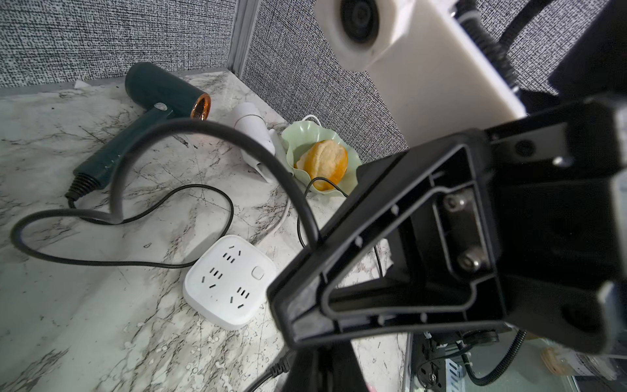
[request] Is the white dryer at (252, 125) or is the dish at (298, 139) the farther one from the camera?
[reply] the dish
[request] farther from camera: the dark green dryer at (163, 91) than point (208, 16)?
[reply] no
[request] Give me the range from the camera to point (442, 239). In cm, please. Round it.
[reply] around 7 cm
[request] camera to point (66, 255) distance pls
In cm, please. Round it.
[reply] around 24 cm
[request] Under 4 cm from the camera, point (554, 234)?
[reply] no
